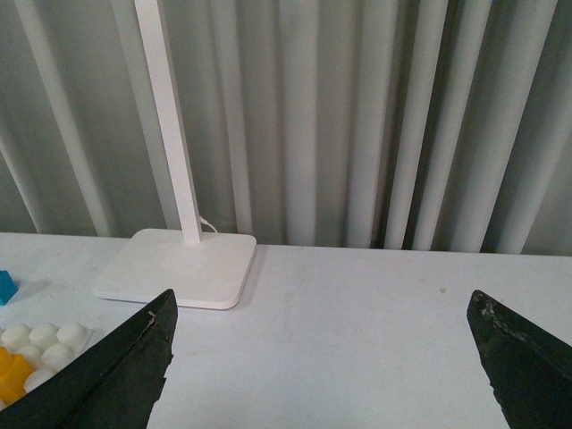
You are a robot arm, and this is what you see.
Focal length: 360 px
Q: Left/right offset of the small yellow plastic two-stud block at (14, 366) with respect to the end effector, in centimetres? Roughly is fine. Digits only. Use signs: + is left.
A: 28
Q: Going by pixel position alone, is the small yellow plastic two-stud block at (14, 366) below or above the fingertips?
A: below
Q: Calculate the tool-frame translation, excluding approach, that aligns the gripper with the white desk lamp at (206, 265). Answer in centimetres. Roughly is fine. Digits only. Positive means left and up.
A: (13, -25)
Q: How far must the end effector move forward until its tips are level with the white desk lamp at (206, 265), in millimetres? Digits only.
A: 341
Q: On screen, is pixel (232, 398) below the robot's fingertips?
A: yes
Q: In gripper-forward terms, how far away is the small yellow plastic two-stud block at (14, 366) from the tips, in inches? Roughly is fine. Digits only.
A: 6
